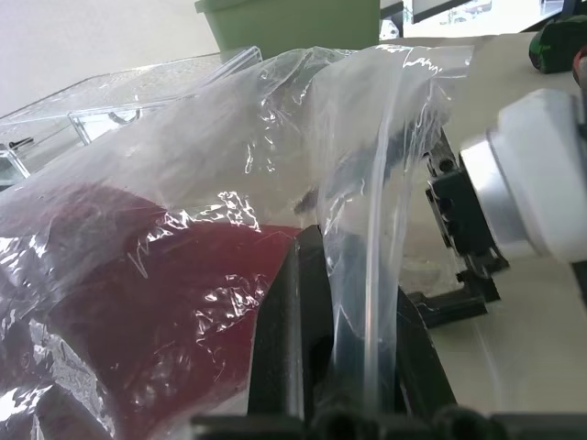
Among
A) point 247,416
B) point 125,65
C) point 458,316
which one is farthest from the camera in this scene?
point 125,65

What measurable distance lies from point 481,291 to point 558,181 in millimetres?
77

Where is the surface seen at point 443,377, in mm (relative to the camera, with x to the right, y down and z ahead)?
(26, 27, 62)

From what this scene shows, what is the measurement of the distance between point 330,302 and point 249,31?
18.20 inches

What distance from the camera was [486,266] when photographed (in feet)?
0.491

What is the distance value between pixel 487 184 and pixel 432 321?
0.087 m

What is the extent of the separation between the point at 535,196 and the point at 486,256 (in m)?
0.048

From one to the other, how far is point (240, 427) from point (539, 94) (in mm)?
118

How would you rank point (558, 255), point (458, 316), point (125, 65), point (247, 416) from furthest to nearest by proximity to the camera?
point (125, 65) → point (458, 316) → point (558, 255) → point (247, 416)

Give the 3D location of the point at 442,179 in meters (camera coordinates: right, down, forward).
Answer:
(0.055, -0.015, 0.133)

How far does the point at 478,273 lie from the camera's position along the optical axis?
6.12 inches

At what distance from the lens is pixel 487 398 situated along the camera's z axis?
0.495 ft

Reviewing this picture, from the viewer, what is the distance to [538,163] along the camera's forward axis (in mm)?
101

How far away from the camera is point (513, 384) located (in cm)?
15.2

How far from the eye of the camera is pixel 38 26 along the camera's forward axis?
1.613ft

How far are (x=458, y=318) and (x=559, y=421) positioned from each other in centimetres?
13.4

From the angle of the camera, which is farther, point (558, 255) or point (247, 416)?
point (558, 255)

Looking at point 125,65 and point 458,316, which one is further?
point 125,65

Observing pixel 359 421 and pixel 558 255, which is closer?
pixel 359 421

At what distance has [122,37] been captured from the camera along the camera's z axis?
1.826ft

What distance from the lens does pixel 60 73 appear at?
1.699 ft

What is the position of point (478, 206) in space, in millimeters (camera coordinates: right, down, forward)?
(66, -5, 129)

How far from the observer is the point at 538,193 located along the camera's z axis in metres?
0.102
